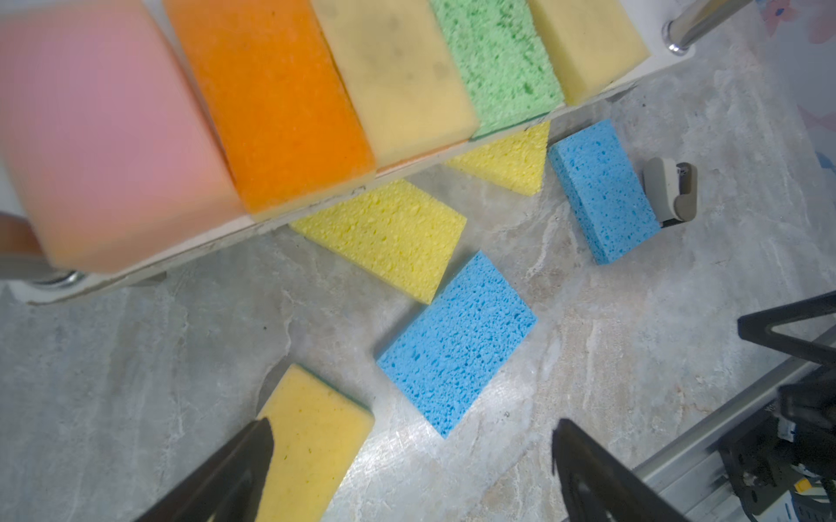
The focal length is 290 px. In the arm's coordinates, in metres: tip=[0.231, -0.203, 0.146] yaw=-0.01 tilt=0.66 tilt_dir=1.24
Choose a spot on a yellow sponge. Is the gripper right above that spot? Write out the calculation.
Yellow sponge: at (393, 231)
Spot straight below the gripper: (369, 363)
Error right in the image ≈ 0.015 m
Error up in the image ≈ 0.095 m
Image right, in the arm's axes = (cos(yaw), sin(yaw)) = (cos(-0.01), sin(-0.01)) = (1.000, -0.010)
Image up, in the arm's axes = (-sin(yaw), cos(yaw)) = (0.010, 1.000)
Move = error right × image right + error up × image up = 0.015 × (1.000, -0.010) + 0.095 × (0.010, 1.000) = (0.016, 0.095) m
Goal = tip + move = (0.231, -0.203) + (0.016, 0.095) = (0.247, -0.108) m
Length of the move = √(0.016² + 0.095²) = 0.096 m
Lined up (within 0.02 m)? 0.096 ≥ 0.02, so no
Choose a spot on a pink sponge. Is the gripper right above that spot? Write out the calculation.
Pink sponge: at (111, 155)
Spot straight below the gripper: (369, 363)
Error right in the image ≈ -0.118 m
Error up in the image ≈ 0.098 m
Image right, in the arm's axes = (cos(yaw), sin(yaw)) = (cos(-0.01), sin(-0.01)) = (1.000, -0.010)
Image up, in the arm's axes = (-sin(yaw), cos(yaw)) = (0.010, 1.000)
Move = error right × image right + error up × image up = -0.118 × (1.000, -0.010) + 0.098 × (0.010, 1.000) = (-0.117, 0.099) m
Goal = tip + move = (0.231, -0.203) + (-0.117, 0.099) = (0.114, -0.104) m
Length of the move = √((-0.117)² + 0.099²) = 0.153 m
Lined up (within 0.02 m)? 0.153 ≥ 0.02, so no
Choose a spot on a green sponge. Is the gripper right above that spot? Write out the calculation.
Green sponge: at (497, 49)
Spot straight below the gripper: (369, 363)
Error right in the image ≈ 0.069 m
Error up in the image ≈ 0.191 m
Image right, in the arm's axes = (cos(yaw), sin(yaw)) = (cos(-0.01), sin(-0.01)) = (1.000, -0.010)
Image up, in the arm's axes = (-sin(yaw), cos(yaw)) = (0.010, 1.000)
Move = error right × image right + error up × image up = 0.069 × (1.000, -0.010) + 0.191 × (0.010, 1.000) = (0.071, 0.190) m
Goal = tip + move = (0.231, -0.203) + (0.071, 0.190) = (0.302, -0.013) m
Length of the move = √(0.071² + 0.190²) = 0.203 m
Lined up (within 0.02 m)? 0.203 ≥ 0.02, so no
